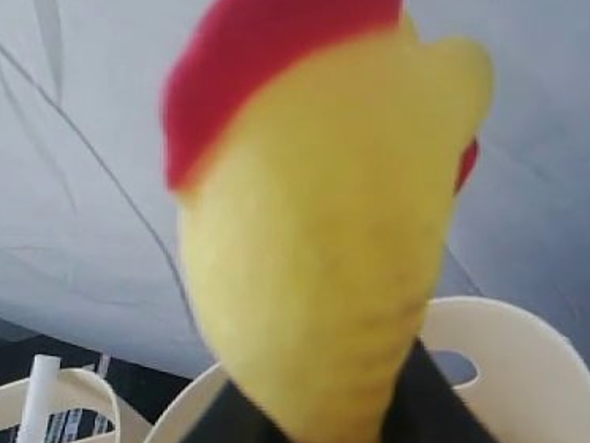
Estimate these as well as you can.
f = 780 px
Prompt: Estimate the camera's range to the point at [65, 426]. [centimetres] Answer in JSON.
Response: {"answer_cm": 40.0}

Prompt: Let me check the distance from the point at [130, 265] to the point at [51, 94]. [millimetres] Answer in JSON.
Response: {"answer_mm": 170}

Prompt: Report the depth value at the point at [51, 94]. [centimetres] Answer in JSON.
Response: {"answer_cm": 44.4}

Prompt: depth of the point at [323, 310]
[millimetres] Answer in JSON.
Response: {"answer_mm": 83}

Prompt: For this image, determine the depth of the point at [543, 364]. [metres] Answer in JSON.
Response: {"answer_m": 0.231}

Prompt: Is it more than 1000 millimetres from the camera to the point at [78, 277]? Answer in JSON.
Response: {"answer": false}

